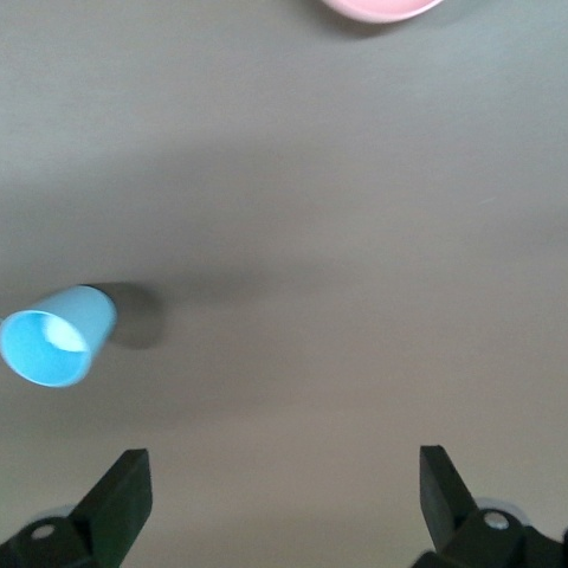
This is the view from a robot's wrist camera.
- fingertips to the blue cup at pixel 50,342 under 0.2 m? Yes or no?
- No.
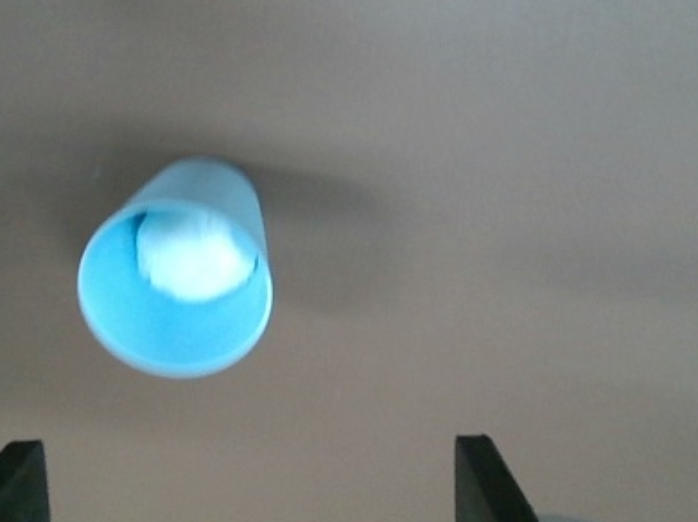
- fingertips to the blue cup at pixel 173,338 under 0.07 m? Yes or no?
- No.
